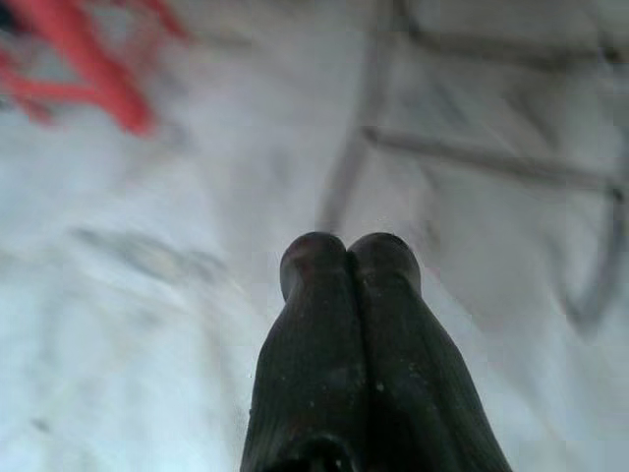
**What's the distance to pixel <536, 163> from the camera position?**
Its depth is about 78.1cm.

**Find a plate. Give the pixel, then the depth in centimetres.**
I can't spot any plate.

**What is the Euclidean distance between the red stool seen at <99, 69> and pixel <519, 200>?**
approx 85.5cm

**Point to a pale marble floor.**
<148, 296>

